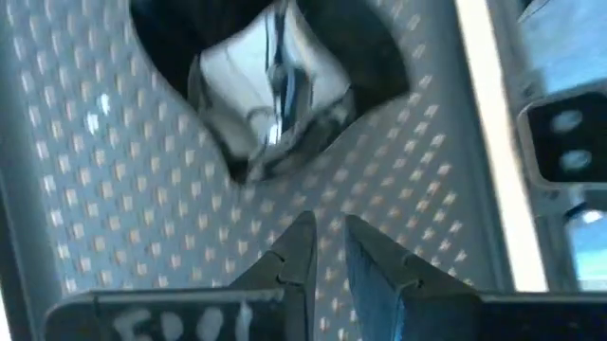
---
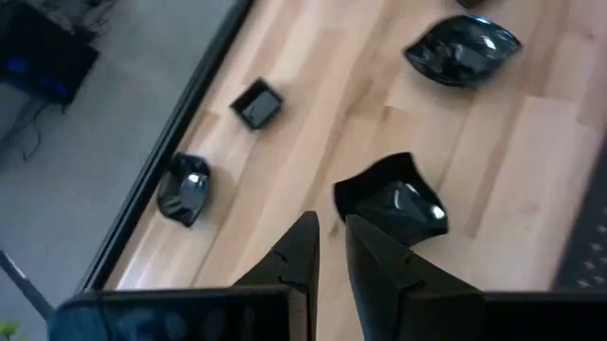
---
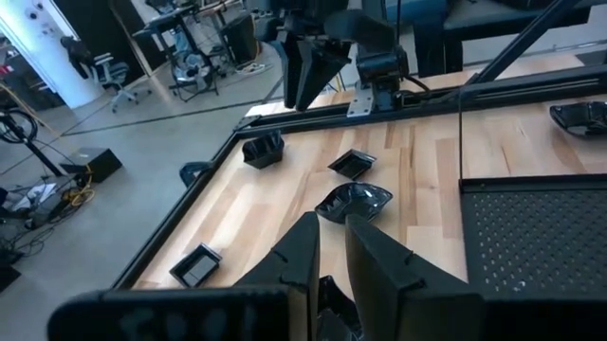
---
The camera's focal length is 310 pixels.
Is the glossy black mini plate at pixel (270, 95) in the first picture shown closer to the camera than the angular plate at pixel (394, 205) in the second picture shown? yes
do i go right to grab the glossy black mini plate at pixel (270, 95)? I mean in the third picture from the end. no
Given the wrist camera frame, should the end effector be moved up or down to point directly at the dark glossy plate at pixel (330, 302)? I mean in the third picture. down
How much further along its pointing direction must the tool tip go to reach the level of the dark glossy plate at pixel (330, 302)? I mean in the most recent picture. 17.4 centimetres
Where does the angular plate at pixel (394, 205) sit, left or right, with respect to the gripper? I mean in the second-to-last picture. right
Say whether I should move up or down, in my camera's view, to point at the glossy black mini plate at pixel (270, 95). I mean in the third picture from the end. up
